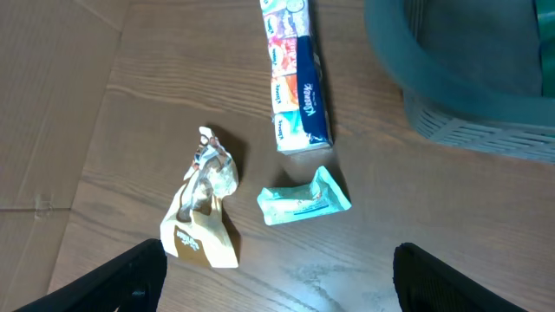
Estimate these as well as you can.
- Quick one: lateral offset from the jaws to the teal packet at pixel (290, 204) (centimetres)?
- 1.4 centimetres to the right
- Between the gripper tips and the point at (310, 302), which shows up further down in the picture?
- the point at (310, 302)
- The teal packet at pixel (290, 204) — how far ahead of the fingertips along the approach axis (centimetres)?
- approximately 24.3 centimetres
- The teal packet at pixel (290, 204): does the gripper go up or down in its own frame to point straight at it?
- down
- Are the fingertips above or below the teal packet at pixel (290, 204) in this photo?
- below
